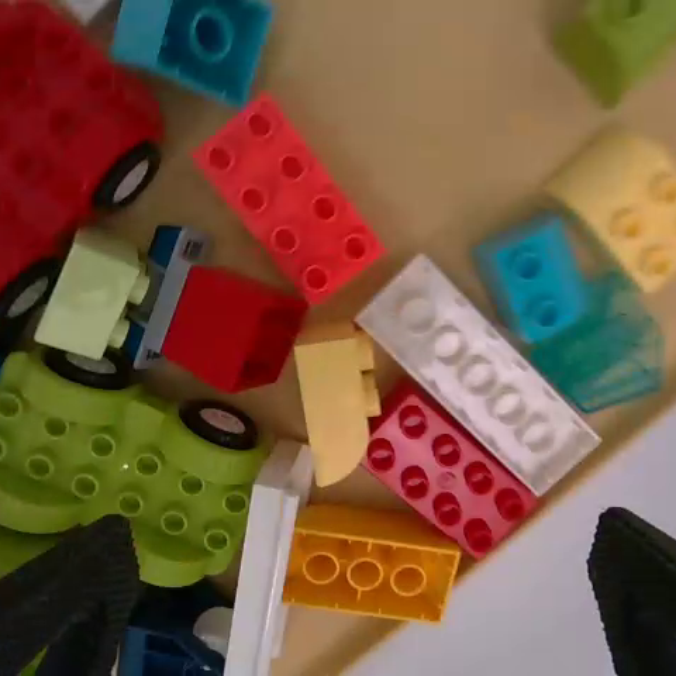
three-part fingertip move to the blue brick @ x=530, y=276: right by 5.3 cm, up by 1.5 cm and forward by 9.6 cm
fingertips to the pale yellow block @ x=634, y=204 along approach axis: 11.4 cm
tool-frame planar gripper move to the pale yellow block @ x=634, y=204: right by 9.0 cm and up by 3.4 cm
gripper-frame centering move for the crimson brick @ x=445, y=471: right by 2.9 cm and down by 5.5 cm
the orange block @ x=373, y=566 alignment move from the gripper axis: right by 0.4 cm and down by 9.2 cm
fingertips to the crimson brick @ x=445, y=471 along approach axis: 8.7 cm
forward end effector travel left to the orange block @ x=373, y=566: 7.7 cm
